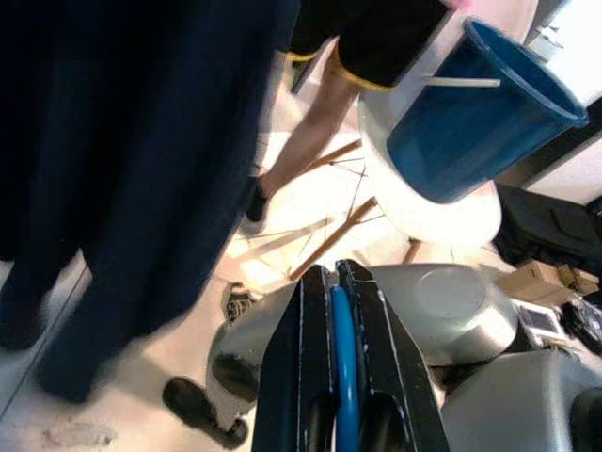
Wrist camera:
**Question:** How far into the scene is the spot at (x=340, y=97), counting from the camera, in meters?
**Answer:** 0.827 meters.

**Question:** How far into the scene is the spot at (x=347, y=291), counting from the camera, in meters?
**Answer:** 0.087 meters.

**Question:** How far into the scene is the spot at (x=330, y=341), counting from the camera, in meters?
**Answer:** 0.074 meters.

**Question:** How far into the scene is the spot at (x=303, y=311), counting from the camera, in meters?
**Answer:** 0.081 meters.

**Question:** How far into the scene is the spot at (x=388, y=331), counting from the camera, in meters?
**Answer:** 0.077 meters.

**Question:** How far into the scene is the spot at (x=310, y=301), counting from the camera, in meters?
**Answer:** 0.083 meters.

